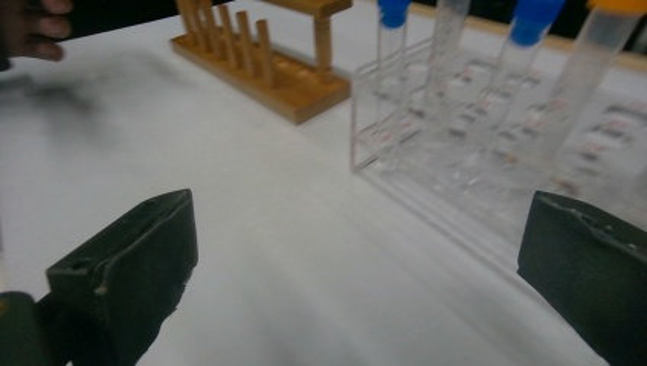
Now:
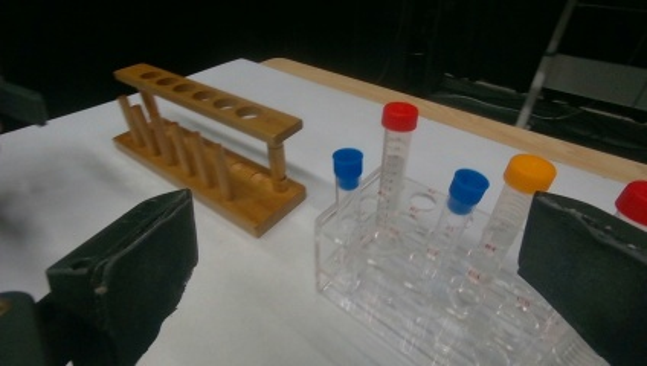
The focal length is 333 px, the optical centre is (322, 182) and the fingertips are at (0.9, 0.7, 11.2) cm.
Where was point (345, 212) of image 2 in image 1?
[388, 72]
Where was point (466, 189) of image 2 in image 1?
[535, 7]
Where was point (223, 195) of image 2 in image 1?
[267, 84]
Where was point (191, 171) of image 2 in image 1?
[238, 64]
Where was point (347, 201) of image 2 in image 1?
[391, 60]
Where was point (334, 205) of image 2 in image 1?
[376, 61]
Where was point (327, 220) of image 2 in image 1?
[366, 74]
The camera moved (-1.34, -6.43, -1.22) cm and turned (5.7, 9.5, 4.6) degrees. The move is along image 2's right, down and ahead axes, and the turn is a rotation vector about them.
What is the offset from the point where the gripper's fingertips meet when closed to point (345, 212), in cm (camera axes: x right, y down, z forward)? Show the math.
In image 1: (388, 72)
Lens distortion: small
Corrected for the turn = (388, 72) rotated by (-5.7, -9.5, -4.6) degrees = (324, 107)
Parallax in y = 107 - 212 = -105 px
Pixels from centre = 107 - 182 = -75 px
Depth = (focal length * move down - pixels from centre * move ahead) / parallax = (333 * (-6.43) - (-75) * (-1.22)) / (-105) = (-2141.19 - 91.5) / (-105) = -2232.69 / (-105) = 21.3 cm
Right of the camera = (x - centre x) * depth / focal length = (345 - 322) * 21.3 / 333 = 1.5 cm
Down from the camera = (y - centre y) * depth / focal length = (212 - 182) * 21.3 / 333 = 1.9 cm
Offset = (right, down, depth) - fingertips = (1.5, 1.9, 21.3) - (0.9, 0.7, 11.2) = (0.6, 1.2, 10.1) cm
Between the fingers? no
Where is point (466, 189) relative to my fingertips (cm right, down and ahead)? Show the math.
In image 1: (535, 7)
Lens distortion: small
Corrected for the turn = (535, 7) rotated by (-5.7, -9.5, -4.6) degrees = (446, 47)
Parallax in y = 47 - 189 = -142 px
Pixels from centre = 47 - 182 = -135 px
Depth = (focal length * move down - pixels from centre * move ahead) / parallax = (333 * (-6.43) - (-135) * (-1.22)) / (-142) = (-2141.19 - 164.7) / (-142) = -2305.89 / (-142) = 16.2 cm
Right of the camera = (x - centre x) * depth / focal length = (466 - 322) * 16.2 / 333 = 7.0 cm
Down from the camera = (y - centre y) * depth / focal length = (189 - 182) * 16.2 / 333 = 0.3 cm
Offset = (right, down, depth) - fingertips = (7.0, 0.3, 16.2) - (0.9, 0.7, 11.2) = (6.1, -0.4, 5.0) cm
Between the fingers? no
